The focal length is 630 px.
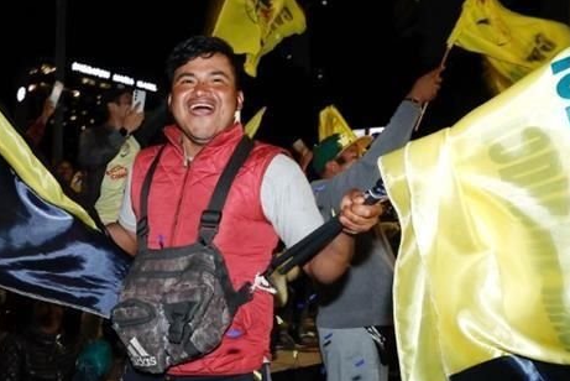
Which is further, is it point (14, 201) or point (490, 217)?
point (14, 201)

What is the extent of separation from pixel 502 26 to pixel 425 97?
1.49 m

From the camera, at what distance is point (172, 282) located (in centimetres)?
224

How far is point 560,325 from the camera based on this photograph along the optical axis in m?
1.98

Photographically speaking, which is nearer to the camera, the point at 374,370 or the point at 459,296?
the point at 459,296

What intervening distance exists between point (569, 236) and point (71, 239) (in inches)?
73.1

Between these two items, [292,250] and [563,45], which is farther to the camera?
[563,45]

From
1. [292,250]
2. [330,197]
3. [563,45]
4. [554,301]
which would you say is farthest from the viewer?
[563,45]

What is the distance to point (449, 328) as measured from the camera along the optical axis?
2.05m

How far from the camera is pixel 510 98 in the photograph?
1985 mm

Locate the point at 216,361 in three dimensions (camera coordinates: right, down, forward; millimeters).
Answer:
(-259, 651, 2348)

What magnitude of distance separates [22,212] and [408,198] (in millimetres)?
1554

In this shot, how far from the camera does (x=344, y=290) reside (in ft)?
12.9

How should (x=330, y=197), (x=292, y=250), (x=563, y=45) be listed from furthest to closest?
(x=563, y=45)
(x=330, y=197)
(x=292, y=250)

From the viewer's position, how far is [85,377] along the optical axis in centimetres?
359

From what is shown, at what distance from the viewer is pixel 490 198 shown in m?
2.03

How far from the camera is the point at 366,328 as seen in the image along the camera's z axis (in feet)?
12.9

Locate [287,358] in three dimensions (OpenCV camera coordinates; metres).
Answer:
(0.02, 1.94, 7.21)

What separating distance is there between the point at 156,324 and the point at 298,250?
1.93 feet

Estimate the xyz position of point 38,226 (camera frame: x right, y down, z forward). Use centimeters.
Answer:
(-104, 15, 256)

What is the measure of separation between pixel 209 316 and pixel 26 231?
36.0 inches

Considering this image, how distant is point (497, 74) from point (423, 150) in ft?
11.9

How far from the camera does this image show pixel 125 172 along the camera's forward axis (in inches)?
208
